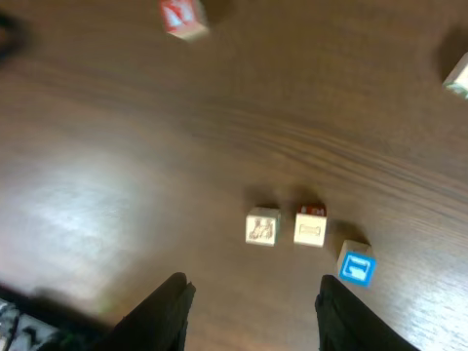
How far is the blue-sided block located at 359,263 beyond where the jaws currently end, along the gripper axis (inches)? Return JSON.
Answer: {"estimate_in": 6.8}
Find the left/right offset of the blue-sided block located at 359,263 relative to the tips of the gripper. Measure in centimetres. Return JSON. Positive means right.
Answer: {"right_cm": 10.4}
